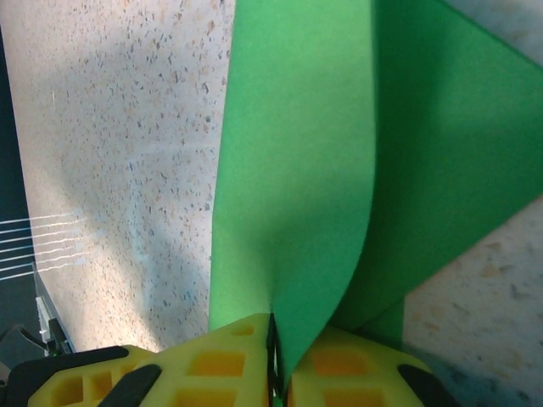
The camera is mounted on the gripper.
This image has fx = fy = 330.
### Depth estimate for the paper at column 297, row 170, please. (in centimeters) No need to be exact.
8 cm

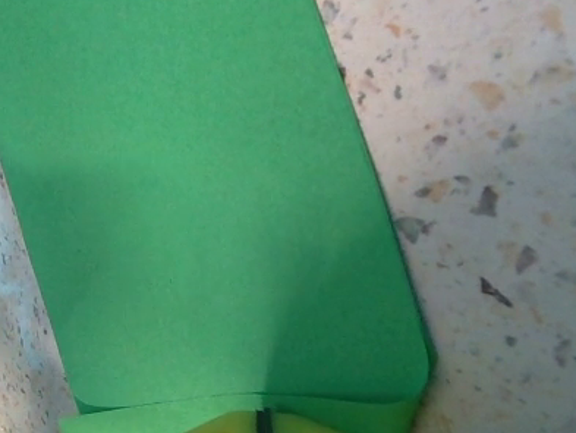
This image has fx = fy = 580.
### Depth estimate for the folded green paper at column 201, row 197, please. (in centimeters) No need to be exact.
9 cm

